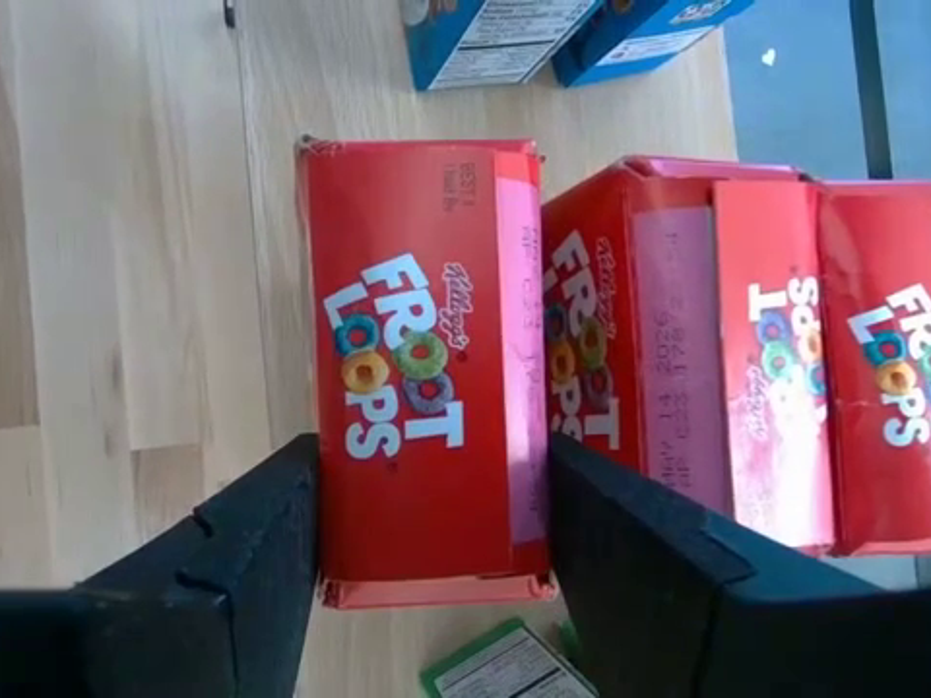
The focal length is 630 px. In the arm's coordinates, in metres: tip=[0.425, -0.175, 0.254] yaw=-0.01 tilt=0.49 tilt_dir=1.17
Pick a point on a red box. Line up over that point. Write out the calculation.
Red box: at (425, 369)
Spot straight below the gripper: (439, 456)
Error right in the picture ≈ -0.008 m
Error up in the picture ≈ 0.013 m
Picture right, in the arm's axes = (cos(yaw), sin(yaw)) = (cos(-0.01), sin(-0.01)) = (1.000, -0.010)
Picture up, in the arm's axes = (-sin(yaw), cos(yaw)) = (0.010, 1.000)
Move = error right · picture right + error up · picture up = -0.008 · (1.000, -0.010) + 0.013 · (0.010, 1.000) = (-0.008, 0.013) m
Target = tip + move = (0.425, -0.175) + (-0.008, 0.013) = (0.417, -0.162) m
Length of the move = √((-0.008)² + 0.013²) = 0.015 m
Lined up to begin with (within 0.02 m)? 0.015 < 0.02, so yes
